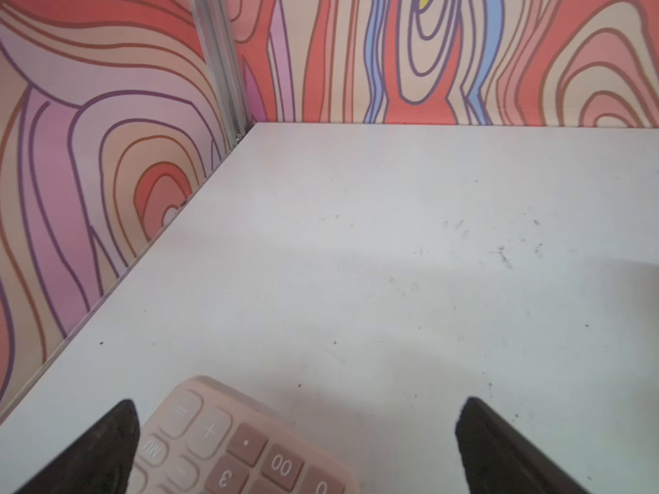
Would the gripper have to move left or right to meet the calculator at x=224, y=468? left
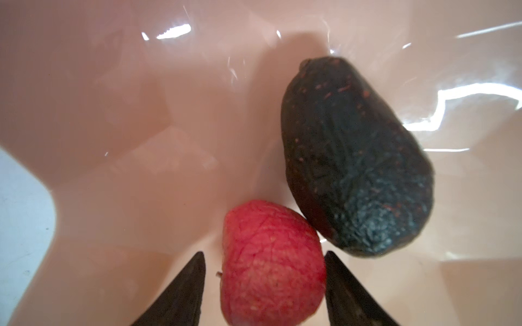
Would the gripper have to move left or right to meet the dark avocado at x=327, y=143? right
